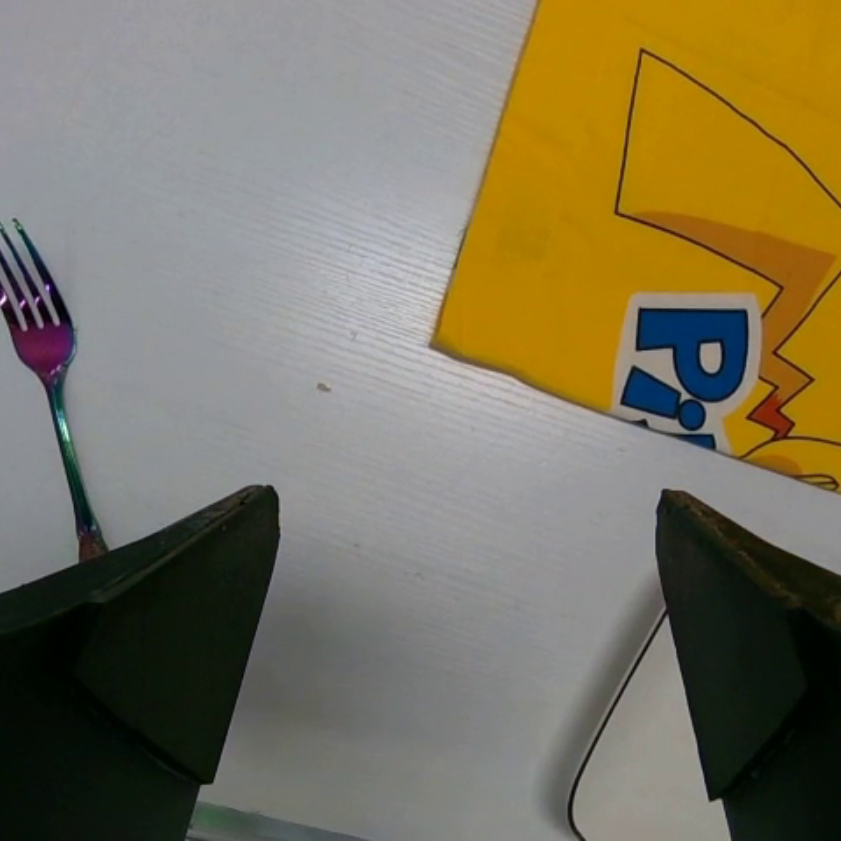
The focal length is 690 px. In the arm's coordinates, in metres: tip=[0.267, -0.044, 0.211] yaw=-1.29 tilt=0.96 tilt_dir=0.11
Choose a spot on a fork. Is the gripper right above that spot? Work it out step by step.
Fork: pixel (35, 314)
Going straight down, the gripper lands at: (385, 482)
Error right in the image ≈ -0.161 m
Error up in the image ≈ 0.077 m
Image right, in the arm's axes = (cos(yaw), sin(yaw)) = (cos(-1.29), sin(-1.29)) = (0.277, -0.961)
Image up, in the arm's axes = (-sin(yaw), cos(yaw)) = (0.961, 0.277)
Move = error right × image right + error up × image up = -0.161 × (0.277, -0.961) + 0.077 × (0.961, 0.277) = (0.029, 0.176) m
Goal = tip + move = (0.267, -0.044) + (0.029, 0.176) = (0.296, 0.132) m
Length of the move = √(0.029² + 0.176²) = 0.178 m
Lined up (within 0.02 m)? 0.178 ≥ 0.02, so no
